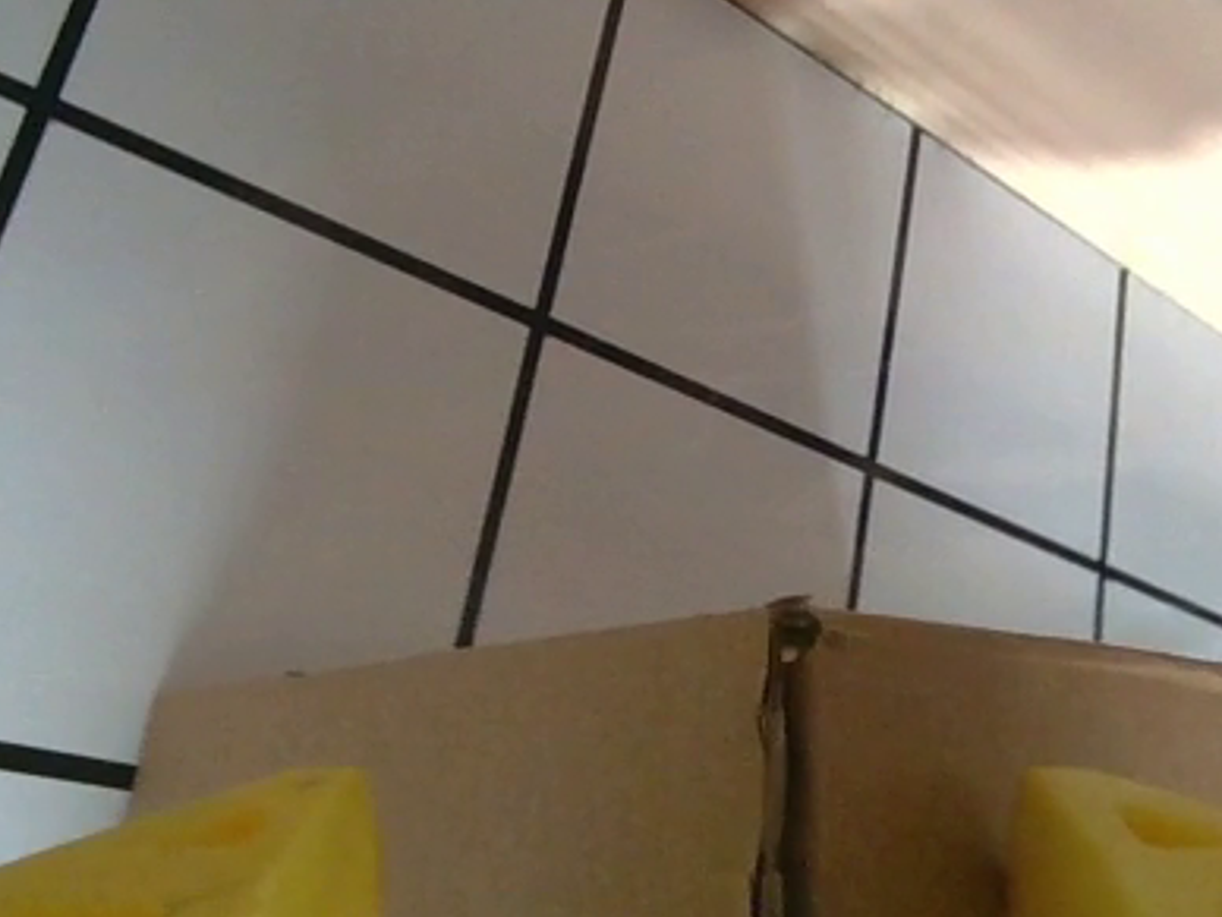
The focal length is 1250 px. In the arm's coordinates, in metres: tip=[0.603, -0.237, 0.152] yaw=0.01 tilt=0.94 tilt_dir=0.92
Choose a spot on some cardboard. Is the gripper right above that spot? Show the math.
Cardboard: at (795, 789)
Where the gripper would land: (686, 823)
Gap right in the image ≈ 0.005 m
Gap up in the image ≈ 0.003 m
Image right, in the arm's axes = (cos(yaw), sin(yaw)) = (cos(0.01), sin(0.01)) = (1.000, 0.010)
Image up, in the arm's axes = (-sin(yaw), cos(yaw)) = (-0.010, 1.000)
Move = gap right * image right + gap up * image up = 0.005 * (1.000, 0.010) + 0.003 * (-0.010, 1.000) = (0.005, 0.003) m
Goal = tip + move = (0.603, -0.237) + (0.005, 0.003) = (0.608, -0.234) m
Distance to move = sqrt(0.005^2 + 0.003^2) = 0.006 m
Lined up (within 0.02 m)? 0.006 < 0.02, so yes
